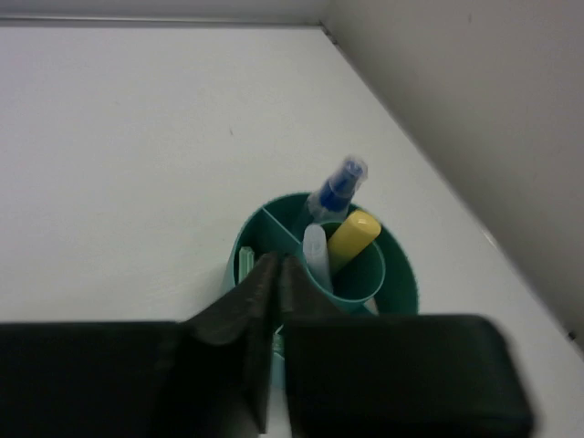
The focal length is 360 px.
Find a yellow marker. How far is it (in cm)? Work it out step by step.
Position in the image: (354, 235)
Opposite edges: (338, 228), (360, 252)
Size in pixels = √((360 - 338)² + (252 - 228)²) = 33 px
Real size ≈ 2.4 cm
Depth = focal length × real size / size in pixels = 360 × 2.4 / 33 = 26.2 cm
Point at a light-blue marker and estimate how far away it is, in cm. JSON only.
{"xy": [315, 251], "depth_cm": 22.9}
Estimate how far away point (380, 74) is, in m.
0.66
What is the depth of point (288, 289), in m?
0.10
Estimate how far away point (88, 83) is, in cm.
41.8
